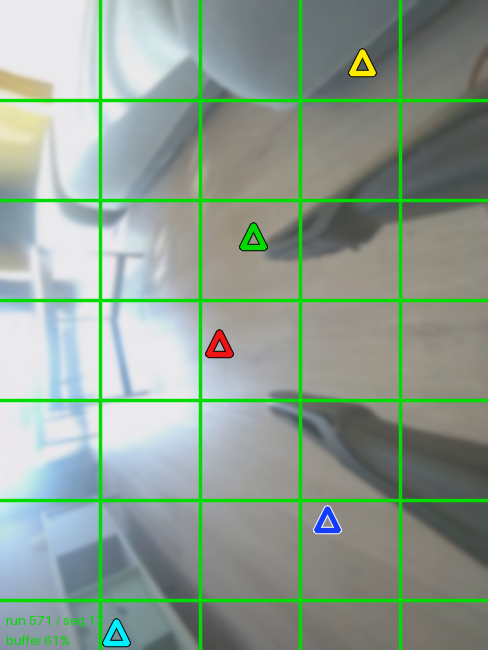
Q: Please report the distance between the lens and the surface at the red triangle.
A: 43.5 inches
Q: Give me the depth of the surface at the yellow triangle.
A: 20.9 inches
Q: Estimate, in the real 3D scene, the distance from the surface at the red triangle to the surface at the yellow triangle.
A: 31.9 inches
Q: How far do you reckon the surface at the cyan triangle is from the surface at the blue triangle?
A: 40.2 inches
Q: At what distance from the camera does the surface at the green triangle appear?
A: 35.8 inches
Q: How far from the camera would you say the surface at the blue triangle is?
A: 31.3 inches
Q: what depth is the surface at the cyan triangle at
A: 46.4 inches
